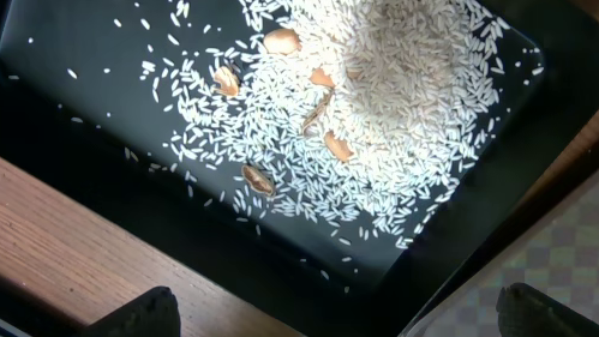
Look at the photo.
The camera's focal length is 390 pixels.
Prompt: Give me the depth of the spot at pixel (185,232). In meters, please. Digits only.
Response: 0.212

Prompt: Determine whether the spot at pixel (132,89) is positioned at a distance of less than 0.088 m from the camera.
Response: no

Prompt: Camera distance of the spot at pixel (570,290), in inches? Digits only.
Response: 8.0

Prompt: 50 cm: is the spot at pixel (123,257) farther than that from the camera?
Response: no

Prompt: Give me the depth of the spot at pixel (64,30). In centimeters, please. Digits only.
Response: 21.4

